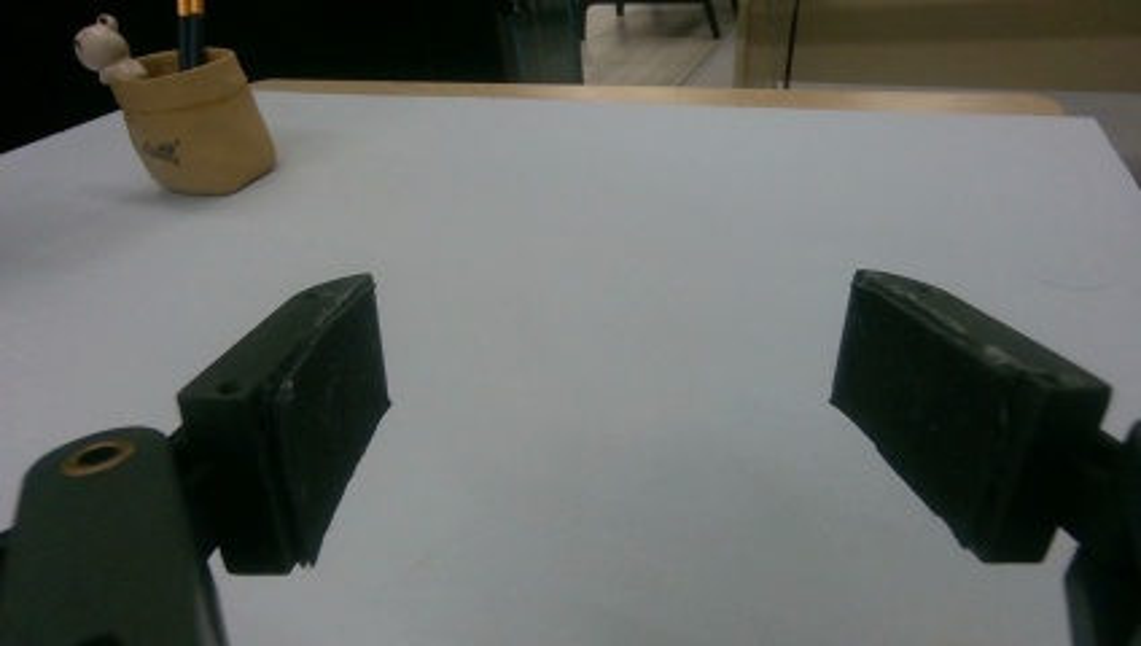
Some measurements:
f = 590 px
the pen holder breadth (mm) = 77
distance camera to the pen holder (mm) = 359
